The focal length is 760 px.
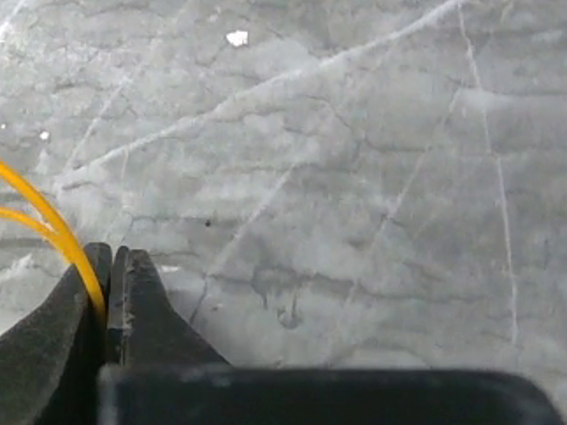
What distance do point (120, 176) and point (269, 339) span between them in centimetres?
4.7

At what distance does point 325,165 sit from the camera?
0.159m

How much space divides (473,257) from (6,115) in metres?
0.104

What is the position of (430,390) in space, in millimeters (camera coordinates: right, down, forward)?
(6, 8, 36)

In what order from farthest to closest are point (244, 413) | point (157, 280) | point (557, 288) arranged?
point (557, 288) → point (157, 280) → point (244, 413)

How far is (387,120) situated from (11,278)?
0.086 meters

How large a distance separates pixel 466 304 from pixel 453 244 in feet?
0.037

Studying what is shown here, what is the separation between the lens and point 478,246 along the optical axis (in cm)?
15.4

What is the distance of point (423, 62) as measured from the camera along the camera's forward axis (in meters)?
0.161

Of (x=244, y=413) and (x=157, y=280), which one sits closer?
(x=244, y=413)

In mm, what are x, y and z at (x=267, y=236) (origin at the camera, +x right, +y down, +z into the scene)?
(-4, 5, 157)

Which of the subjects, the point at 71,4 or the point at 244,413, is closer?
the point at 244,413

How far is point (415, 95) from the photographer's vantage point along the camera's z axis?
0.525 ft

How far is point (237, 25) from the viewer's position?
0.544 feet

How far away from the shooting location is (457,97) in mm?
159

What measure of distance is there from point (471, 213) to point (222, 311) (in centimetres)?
5.2

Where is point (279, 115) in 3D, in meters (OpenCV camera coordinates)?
(-0.001, -0.021, 0.162)

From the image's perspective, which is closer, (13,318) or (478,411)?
(478,411)

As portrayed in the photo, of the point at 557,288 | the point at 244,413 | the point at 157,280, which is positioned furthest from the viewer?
the point at 557,288

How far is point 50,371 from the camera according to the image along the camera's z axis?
0.272 ft

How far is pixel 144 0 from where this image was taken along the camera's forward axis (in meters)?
0.169

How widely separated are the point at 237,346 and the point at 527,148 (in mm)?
68

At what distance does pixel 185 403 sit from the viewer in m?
0.034
